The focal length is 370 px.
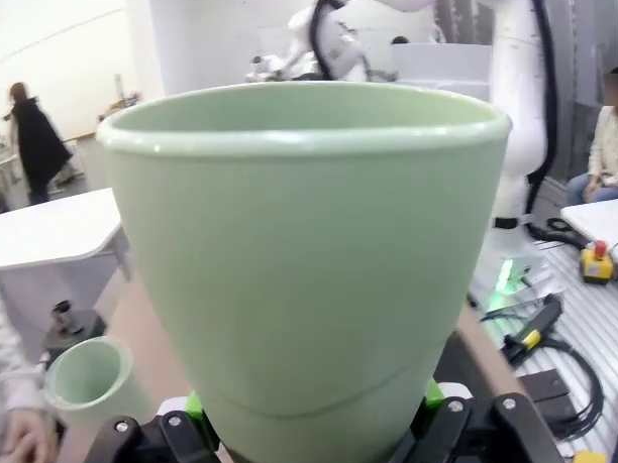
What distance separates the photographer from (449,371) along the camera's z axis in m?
0.41

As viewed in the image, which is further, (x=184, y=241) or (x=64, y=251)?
(x=64, y=251)

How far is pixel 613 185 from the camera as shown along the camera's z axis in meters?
1.63

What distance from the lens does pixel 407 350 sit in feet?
0.22

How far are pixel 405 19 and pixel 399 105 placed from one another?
5155 mm

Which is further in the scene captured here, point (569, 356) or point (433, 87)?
point (433, 87)

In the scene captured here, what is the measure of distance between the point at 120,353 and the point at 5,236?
1258 mm

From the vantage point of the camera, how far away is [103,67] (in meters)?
3.71

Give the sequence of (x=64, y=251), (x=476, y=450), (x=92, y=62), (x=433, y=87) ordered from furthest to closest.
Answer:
(x=92, y=62), (x=433, y=87), (x=64, y=251), (x=476, y=450)

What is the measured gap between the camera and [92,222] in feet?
3.38

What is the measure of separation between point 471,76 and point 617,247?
1.54 m

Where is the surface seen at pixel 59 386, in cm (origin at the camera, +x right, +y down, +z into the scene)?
(-22.6, 13.9, 25.4)

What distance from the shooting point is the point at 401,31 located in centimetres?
431.0

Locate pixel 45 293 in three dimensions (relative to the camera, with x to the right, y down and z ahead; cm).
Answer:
(-202.0, 46.1, 227.5)

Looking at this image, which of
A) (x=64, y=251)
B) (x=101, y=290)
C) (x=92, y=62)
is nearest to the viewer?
(x=64, y=251)

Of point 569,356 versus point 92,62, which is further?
point 92,62

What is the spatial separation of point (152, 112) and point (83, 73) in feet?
16.28

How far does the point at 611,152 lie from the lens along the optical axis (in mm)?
1700

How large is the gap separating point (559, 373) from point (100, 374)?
27.12 inches

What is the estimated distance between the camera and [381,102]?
0.10 metres

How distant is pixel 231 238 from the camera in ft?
0.16

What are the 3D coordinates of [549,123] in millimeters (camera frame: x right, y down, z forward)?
(432, -196, 539)

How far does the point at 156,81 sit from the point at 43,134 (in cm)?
129.3
